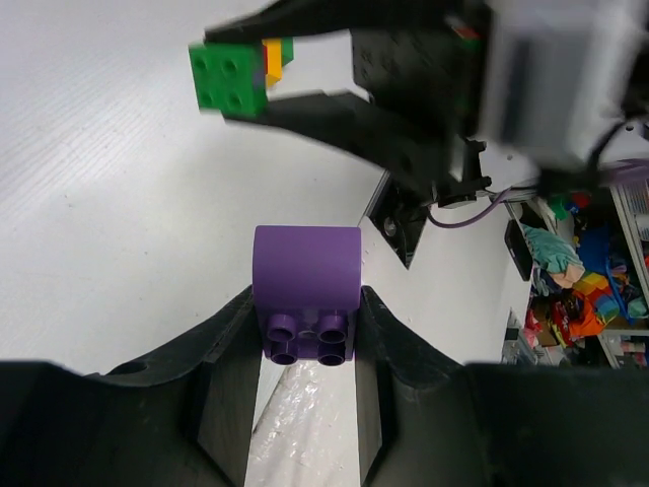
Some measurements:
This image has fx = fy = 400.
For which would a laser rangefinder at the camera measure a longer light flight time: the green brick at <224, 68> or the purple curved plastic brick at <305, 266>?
The green brick.

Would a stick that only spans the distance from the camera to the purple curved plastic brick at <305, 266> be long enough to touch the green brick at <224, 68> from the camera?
No.

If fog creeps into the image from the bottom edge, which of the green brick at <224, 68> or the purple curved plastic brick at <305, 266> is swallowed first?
The purple curved plastic brick.

